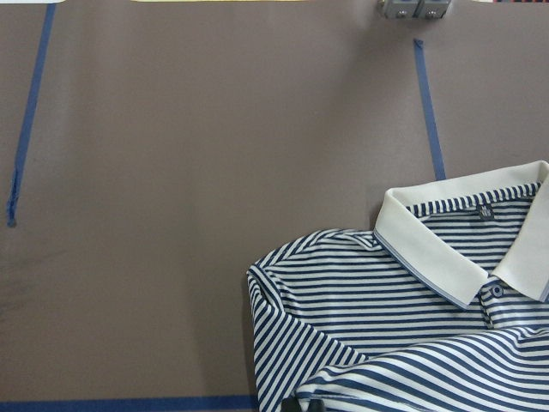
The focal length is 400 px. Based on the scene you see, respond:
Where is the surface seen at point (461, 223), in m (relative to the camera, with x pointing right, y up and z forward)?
(0.172, -0.014, 0.368)

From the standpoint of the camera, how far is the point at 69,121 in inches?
15.35

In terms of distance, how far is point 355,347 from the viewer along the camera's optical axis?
326 millimetres

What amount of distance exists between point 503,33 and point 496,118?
11.1 centimetres

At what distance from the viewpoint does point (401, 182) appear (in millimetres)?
382

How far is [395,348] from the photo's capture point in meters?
0.329

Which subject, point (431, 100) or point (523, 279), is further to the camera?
point (431, 100)

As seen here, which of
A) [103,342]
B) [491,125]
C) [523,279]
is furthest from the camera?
[491,125]

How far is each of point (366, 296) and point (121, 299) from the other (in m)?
0.208

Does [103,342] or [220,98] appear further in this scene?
[220,98]

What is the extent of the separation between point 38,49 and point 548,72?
21.36 inches

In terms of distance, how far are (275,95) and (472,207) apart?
0.217 metres

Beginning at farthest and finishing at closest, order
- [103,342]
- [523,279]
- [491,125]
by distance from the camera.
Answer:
[491,125] > [523,279] > [103,342]

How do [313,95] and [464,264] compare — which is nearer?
[464,264]

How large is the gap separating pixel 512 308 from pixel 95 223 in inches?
14.67

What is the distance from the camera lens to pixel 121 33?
1.400ft

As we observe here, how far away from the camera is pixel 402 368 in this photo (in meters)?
0.257

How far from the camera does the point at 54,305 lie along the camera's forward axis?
13.10 inches

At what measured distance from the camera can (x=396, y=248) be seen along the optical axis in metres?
0.352

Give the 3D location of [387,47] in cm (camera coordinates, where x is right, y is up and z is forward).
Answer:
(12.1, 17.3, 42.9)

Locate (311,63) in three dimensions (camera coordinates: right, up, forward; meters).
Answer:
(0.039, 0.152, 0.420)

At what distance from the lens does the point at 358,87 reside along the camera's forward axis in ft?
1.353

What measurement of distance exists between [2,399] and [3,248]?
123mm
